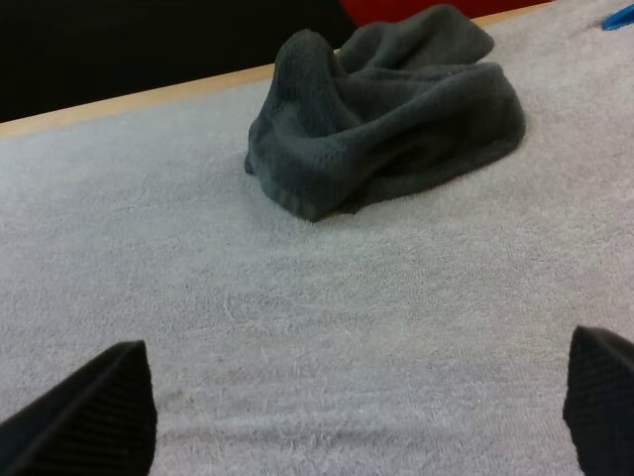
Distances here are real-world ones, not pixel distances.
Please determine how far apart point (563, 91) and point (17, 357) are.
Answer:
Approximately 19.9 inches.
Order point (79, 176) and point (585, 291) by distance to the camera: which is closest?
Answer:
Point (585, 291).
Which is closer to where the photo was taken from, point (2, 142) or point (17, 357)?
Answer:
Point (17, 357).
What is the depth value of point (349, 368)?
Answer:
Approximately 15.3 inches.
